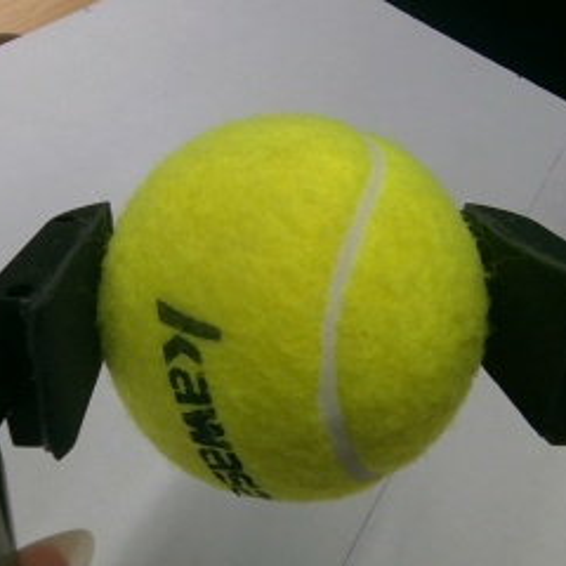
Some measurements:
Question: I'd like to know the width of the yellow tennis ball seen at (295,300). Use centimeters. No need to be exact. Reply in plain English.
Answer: 6 cm wide.

